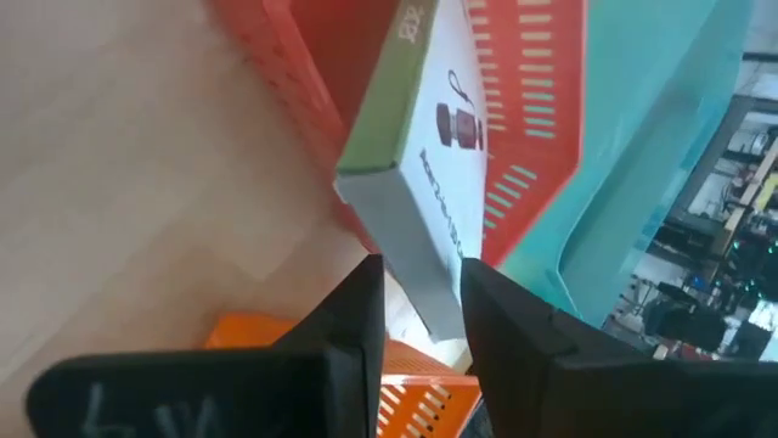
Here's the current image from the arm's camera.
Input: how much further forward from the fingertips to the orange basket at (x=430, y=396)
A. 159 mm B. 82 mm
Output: B
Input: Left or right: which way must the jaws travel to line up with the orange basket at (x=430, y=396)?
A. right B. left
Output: A
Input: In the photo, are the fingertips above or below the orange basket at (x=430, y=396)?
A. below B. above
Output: B
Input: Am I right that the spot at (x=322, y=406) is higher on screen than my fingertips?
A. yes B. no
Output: B
